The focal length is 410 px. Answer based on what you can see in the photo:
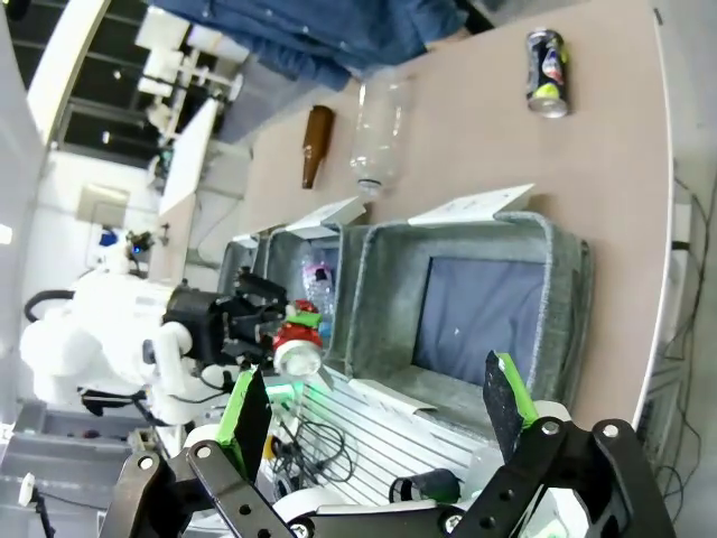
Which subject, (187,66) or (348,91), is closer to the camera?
(348,91)

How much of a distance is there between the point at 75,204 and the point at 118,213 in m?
0.655

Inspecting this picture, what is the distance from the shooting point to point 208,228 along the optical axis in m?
2.349

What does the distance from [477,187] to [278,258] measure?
461 mm

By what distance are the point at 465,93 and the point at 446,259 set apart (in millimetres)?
263

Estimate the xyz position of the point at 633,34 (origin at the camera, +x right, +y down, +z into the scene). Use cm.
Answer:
(33.4, -29.5, 35.1)

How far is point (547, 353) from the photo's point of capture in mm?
336

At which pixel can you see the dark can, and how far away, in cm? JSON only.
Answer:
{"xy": [547, 71], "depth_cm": 41.1}

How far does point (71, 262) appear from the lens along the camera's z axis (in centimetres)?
457.9

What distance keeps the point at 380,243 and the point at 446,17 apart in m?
0.425

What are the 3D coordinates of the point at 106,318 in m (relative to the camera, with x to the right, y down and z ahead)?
(-0.335, 0.056, 0.470)

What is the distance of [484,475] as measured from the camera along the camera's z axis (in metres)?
0.602

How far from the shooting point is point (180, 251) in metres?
2.027

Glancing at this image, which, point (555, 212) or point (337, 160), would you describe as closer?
point (555, 212)

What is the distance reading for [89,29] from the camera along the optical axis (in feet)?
12.686

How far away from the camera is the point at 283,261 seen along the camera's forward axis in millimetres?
856

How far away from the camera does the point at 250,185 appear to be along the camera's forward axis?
4.172ft

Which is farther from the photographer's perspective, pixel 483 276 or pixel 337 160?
pixel 337 160
